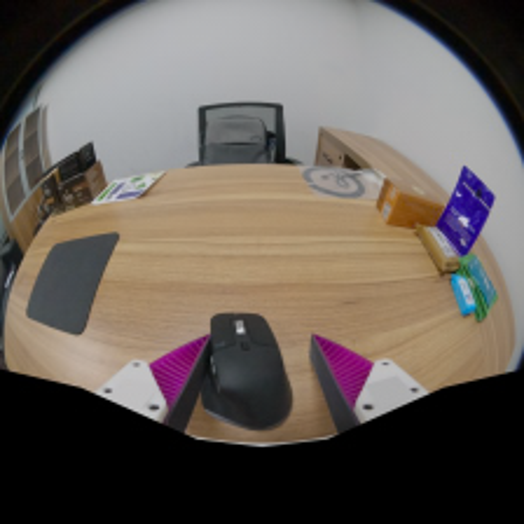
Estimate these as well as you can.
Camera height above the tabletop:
205 millimeters
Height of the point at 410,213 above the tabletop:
35 millimeters
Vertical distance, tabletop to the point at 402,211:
36 millimeters
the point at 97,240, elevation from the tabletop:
0 millimeters
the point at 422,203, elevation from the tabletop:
65 millimeters
